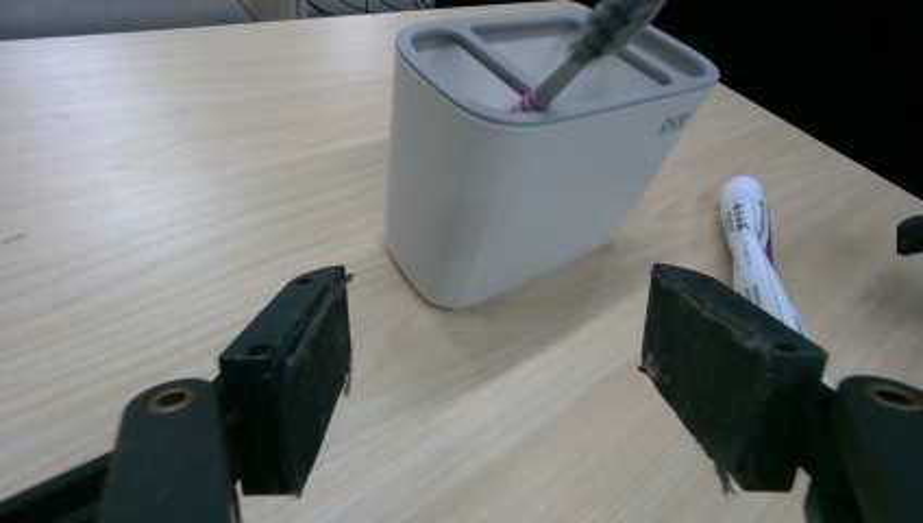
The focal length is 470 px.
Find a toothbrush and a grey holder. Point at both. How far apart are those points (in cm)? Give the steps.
Toothbrush: at (588, 42), depth ≈ 13.8 cm
Grey holder: at (545, 164), depth ≈ 18.0 cm
Gap across the image ≈ 2.8 cm
Depth gap = 18.0 - 13.8 = 4.2 cm
Straight-line distance = √(gap across the image² + depth gap²) = √(2.8² + 4.2²) = 5.0 cm
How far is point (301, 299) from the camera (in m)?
0.084
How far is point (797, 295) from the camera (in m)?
0.306
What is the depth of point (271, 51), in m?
0.384
